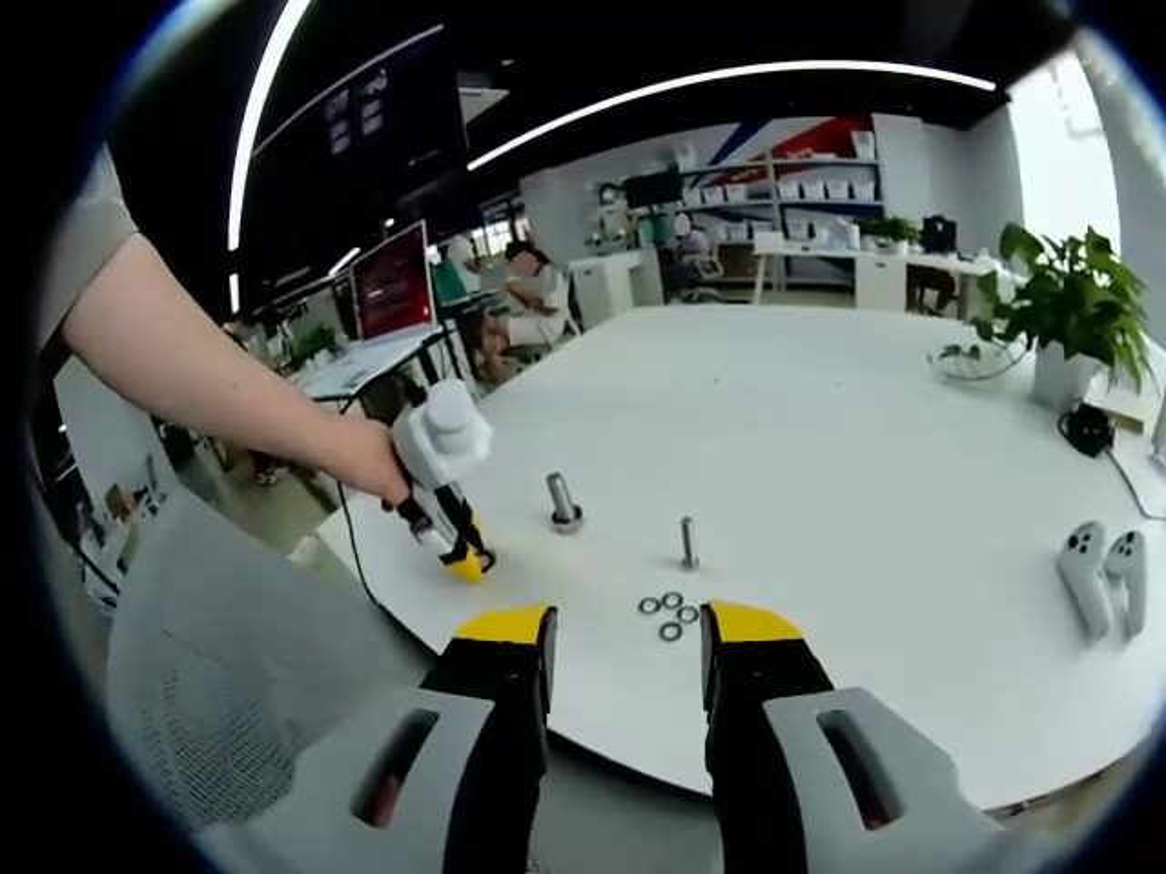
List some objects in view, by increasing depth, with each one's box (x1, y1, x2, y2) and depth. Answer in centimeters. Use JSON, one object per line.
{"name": "metal bolt", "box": [547, 472, 583, 534], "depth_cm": 40.4}
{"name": "computer monitor", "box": [352, 220, 435, 340], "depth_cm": 75.1}
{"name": "green potted plant", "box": [856, 217, 920, 253], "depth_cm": 222.0}
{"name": "green potted plant", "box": [293, 326, 337, 364], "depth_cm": 249.3}
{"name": "computer monitor", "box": [623, 169, 681, 208], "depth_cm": 355.0}

